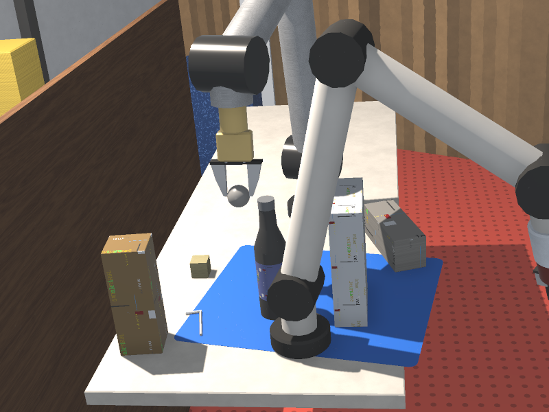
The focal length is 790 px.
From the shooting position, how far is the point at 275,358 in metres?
1.353

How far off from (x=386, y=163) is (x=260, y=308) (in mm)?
779

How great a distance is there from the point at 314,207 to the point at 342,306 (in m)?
0.249

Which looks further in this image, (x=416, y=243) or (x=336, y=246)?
(x=416, y=243)

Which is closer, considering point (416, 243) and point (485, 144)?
point (485, 144)

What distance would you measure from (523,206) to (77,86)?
3.431 feet

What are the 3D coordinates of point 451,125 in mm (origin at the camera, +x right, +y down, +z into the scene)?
(246, -112, 1100)

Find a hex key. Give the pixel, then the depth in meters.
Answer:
[200,319], 1.476 meters

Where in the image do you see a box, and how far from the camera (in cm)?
[135,294], 134.5 cm

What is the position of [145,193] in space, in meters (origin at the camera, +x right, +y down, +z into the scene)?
(-0.357, -0.035, 2.193)

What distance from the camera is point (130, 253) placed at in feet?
4.307

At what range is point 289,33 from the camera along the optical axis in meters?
1.628

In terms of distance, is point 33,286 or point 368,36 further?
point 33,286

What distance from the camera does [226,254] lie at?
67.61 inches

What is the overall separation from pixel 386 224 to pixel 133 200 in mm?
764

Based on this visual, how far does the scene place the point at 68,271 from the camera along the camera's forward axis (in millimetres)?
1671

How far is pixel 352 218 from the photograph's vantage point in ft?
4.358

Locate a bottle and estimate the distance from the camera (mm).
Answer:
(267,251), 1403 mm

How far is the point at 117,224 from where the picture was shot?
77.40 inches

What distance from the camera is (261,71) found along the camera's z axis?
1.413 metres
